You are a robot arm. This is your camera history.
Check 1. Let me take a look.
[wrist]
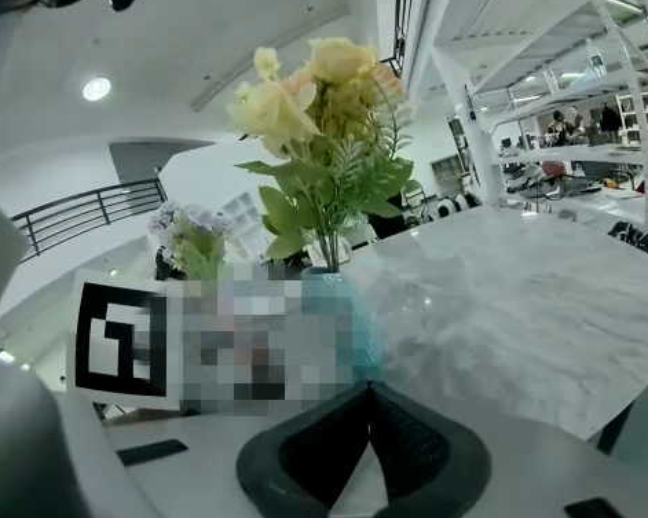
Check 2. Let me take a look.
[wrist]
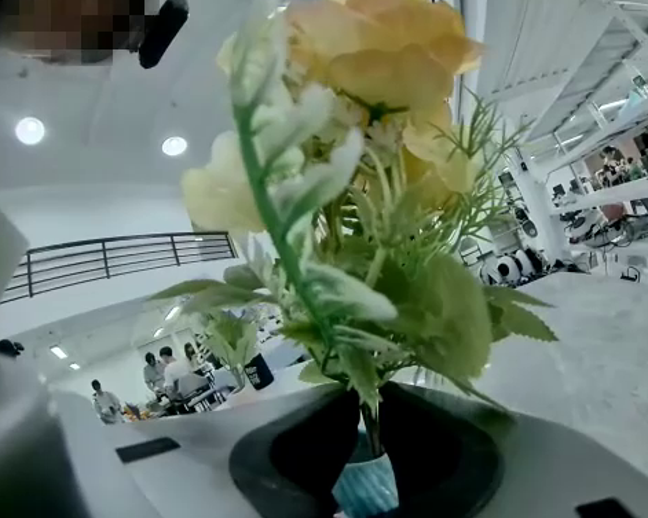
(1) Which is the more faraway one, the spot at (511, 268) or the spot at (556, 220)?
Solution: spot at (511, 268)
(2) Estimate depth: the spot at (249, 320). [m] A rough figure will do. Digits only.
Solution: 0.31
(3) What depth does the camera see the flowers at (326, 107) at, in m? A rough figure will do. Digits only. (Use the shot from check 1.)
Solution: 0.12
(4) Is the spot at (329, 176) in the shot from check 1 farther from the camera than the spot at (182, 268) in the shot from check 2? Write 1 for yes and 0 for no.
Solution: 0
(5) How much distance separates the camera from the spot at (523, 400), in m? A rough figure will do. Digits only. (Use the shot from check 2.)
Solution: 0.13
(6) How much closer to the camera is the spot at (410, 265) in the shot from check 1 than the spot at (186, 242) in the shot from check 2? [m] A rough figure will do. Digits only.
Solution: 4.34
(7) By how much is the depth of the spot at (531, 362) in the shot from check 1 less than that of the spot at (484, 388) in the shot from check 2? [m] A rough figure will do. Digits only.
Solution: 0.08
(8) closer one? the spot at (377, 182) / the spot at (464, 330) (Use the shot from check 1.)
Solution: spot at (377, 182)
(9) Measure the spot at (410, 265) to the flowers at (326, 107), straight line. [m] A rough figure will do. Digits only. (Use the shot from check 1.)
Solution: 0.35
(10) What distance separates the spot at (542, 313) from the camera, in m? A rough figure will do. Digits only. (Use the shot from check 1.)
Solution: 0.13
